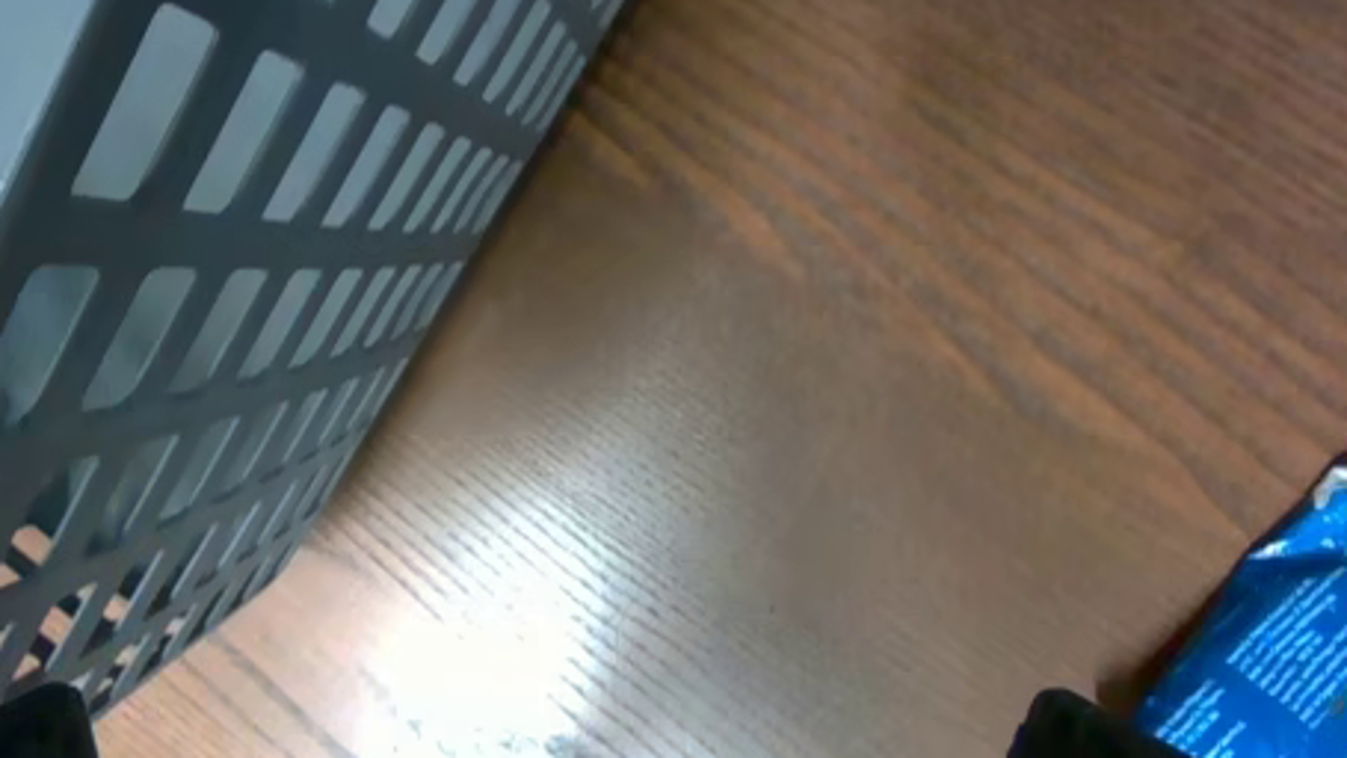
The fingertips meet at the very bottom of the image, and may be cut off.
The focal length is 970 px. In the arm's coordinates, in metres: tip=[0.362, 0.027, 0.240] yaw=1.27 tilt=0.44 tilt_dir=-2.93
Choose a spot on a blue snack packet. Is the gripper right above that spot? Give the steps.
Blue snack packet: pixel (1339, 646)
Spot straight below the gripper: (706, 448)
Offset right in the image ~ 0.184 m
Offset up in the image ~ -0.049 m
Image right, in the arm's axes = (cos(yaw), sin(yaw)) = (cos(1.27), sin(1.27)) = (0.296, 0.955)
Image up, in the arm's axes = (-sin(yaw), cos(yaw)) = (-0.955, 0.296)
Move = offset right * image right + offset up * image up = 0.184 * (0.296, 0.955) + (-0.049) * (-0.955, 0.296) = (0.101, 0.161) m
Target = tip + move = (0.362, 0.027) + (0.101, 0.161) = (0.463, 0.188) m
Distance to move = sqrt(0.101**2 + 0.161**2) = 0.190 m
Lined up (within 0.02 m)? 0.190 >= 0.02, so no
